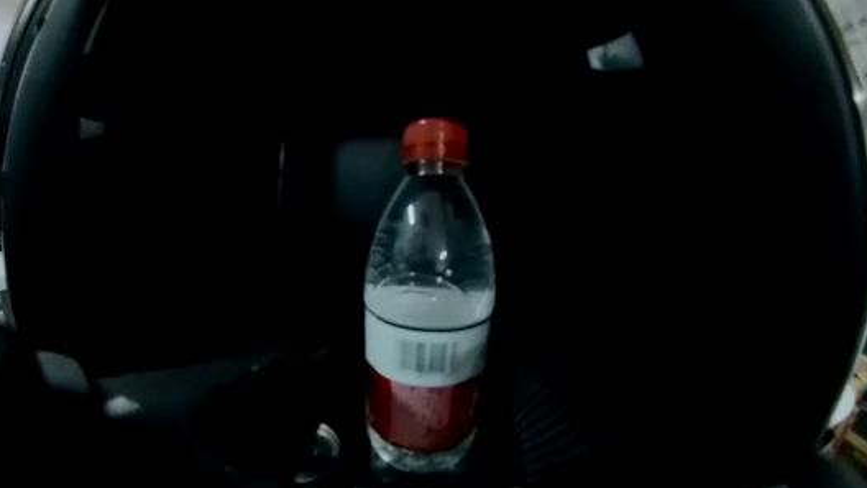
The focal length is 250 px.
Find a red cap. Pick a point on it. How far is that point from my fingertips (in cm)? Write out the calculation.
Where the fingertips would meet: at (396, 344), depth ~ 10.7 cm
Red cap: at (429, 137), depth ~ 10.4 cm
Ahead = object depth - fingertip depth = 10.4 - 10.7 = -0.3 cm
Right of the fingertips ~ 1.5 cm
Down from the fingertips ~ -9.2 cm
Straight-line distance = sqrt(ahead**2 + right**2 + down**2) = sqrt((-0.3)**2 + 1.5**2 + (-9.2)**2) = 9.3 cm
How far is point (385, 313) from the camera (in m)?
0.07
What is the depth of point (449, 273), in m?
0.07
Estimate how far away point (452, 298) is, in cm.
7.3
